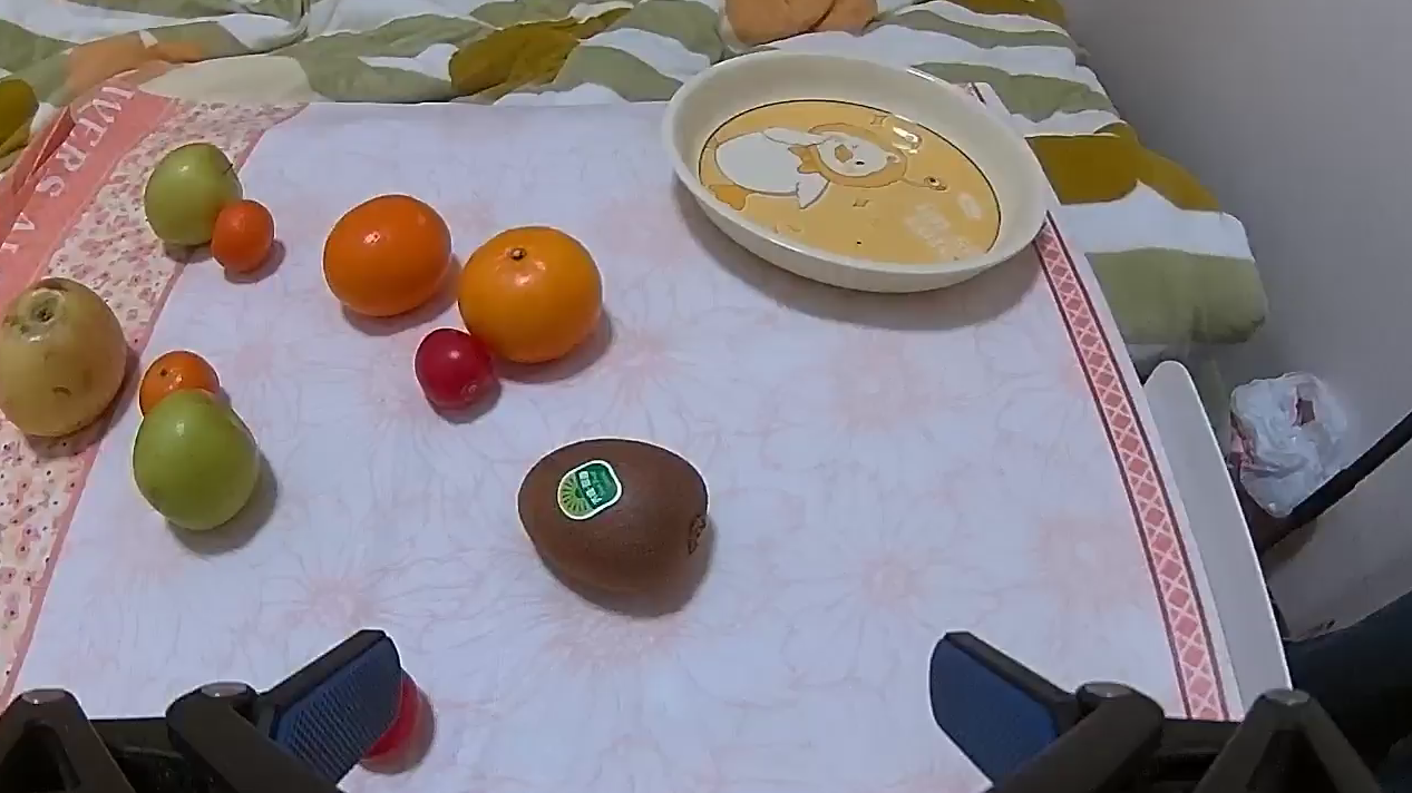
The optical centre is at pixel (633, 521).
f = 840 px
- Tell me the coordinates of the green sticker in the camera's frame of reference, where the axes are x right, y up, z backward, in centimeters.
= (-2.2, -1.5, -26.6)
